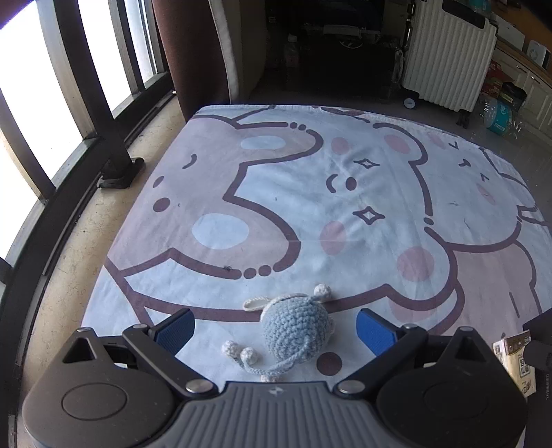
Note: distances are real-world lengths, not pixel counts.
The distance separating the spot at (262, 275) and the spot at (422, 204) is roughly 22.7 centimeters.
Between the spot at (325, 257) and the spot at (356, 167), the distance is 15.6 centimeters.
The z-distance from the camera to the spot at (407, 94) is 80.2 centimeters.
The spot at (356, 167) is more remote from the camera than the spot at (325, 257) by 7.6 centimeters.
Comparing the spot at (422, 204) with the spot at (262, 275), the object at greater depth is the spot at (422, 204).
